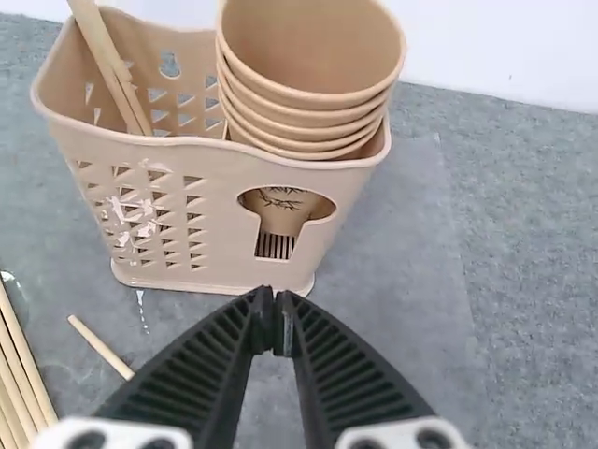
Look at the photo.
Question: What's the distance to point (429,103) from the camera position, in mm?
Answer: 471 millimetres

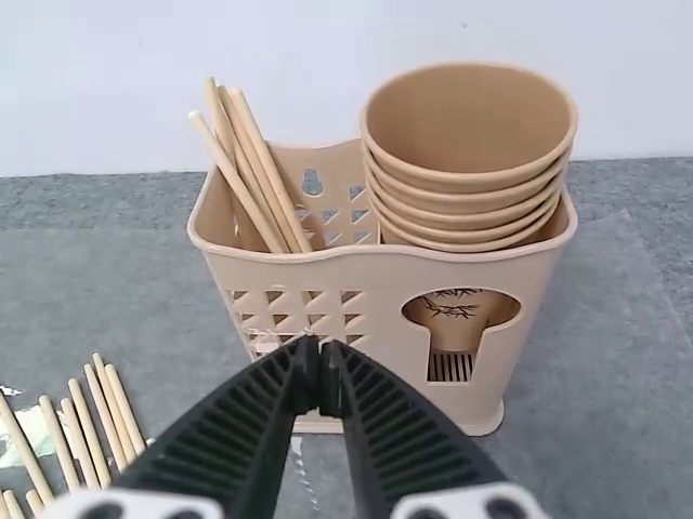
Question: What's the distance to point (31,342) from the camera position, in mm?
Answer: 354 millimetres

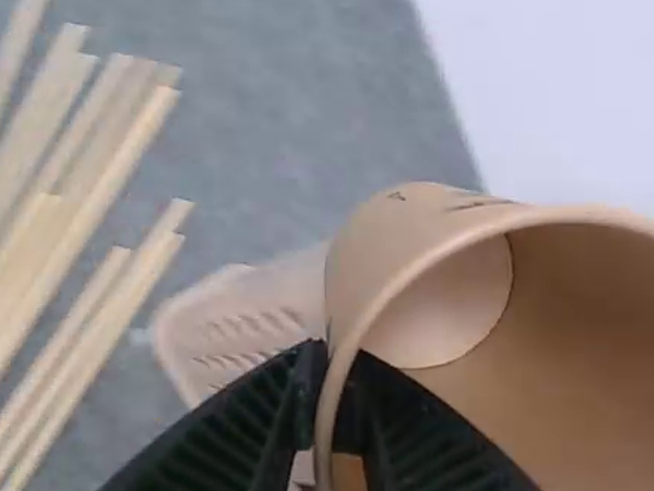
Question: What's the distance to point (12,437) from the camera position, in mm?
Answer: 305 millimetres

